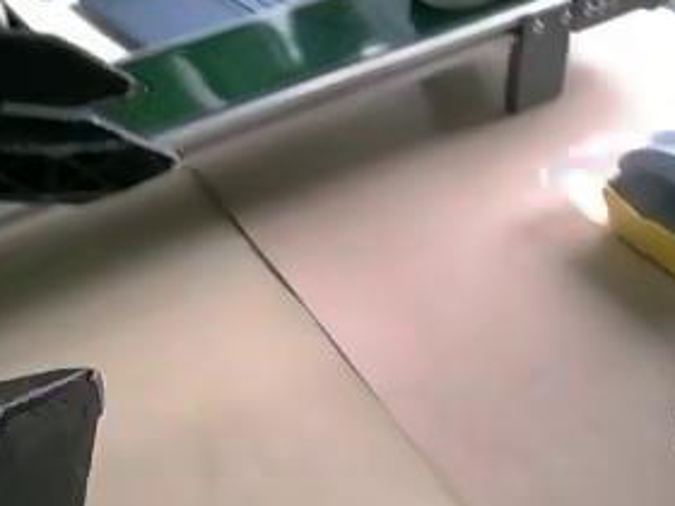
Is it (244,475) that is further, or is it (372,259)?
(372,259)

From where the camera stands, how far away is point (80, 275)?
1.609ft

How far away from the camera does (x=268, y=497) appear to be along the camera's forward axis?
37.9 centimetres

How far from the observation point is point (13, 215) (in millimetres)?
428

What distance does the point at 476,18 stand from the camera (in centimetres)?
56.6

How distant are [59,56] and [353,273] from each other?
21.1cm

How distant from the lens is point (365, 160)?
1.905 ft

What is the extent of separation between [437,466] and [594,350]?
0.348 ft

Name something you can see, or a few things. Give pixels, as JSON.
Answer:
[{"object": "green conveyor", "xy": [292, 37]}]

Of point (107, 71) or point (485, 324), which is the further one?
point (485, 324)

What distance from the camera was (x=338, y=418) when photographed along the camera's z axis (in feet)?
1.364

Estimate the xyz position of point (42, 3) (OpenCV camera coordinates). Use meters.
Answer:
(-0.286, -0.241, 0.954)

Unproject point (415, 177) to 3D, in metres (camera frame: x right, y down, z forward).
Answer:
(0.046, -0.043, 0.567)

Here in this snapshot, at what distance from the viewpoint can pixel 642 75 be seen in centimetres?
65.7

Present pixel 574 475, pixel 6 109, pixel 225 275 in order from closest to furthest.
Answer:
pixel 6 109 < pixel 574 475 < pixel 225 275

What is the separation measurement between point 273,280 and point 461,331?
100 millimetres

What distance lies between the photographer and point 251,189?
55.6 cm

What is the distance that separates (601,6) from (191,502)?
40.3cm
